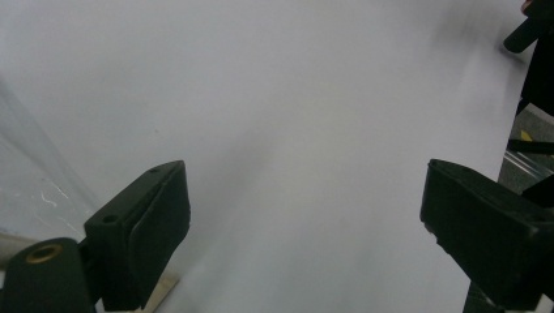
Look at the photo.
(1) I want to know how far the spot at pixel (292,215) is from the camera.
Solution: 19.4 cm
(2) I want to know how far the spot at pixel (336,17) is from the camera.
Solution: 29.7 cm
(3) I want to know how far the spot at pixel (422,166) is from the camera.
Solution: 24.0 cm
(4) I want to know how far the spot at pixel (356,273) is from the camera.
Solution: 18.8 cm
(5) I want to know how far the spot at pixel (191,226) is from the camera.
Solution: 17.6 cm
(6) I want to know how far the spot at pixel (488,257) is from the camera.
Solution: 6.9 cm
